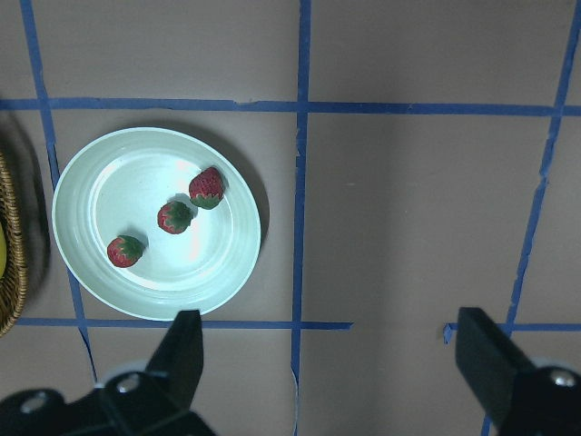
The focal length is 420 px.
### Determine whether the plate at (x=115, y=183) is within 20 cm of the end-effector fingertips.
No.

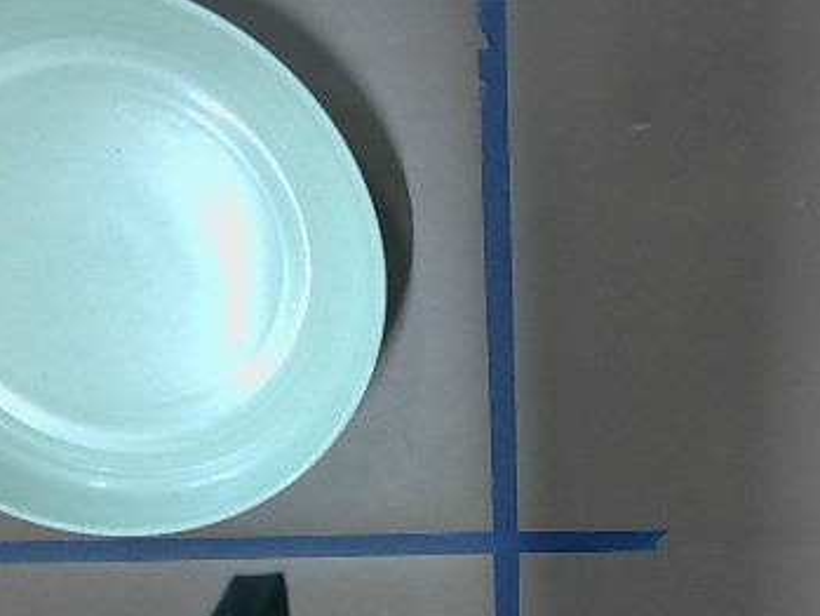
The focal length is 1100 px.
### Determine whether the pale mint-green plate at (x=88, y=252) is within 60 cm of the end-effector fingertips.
Yes.

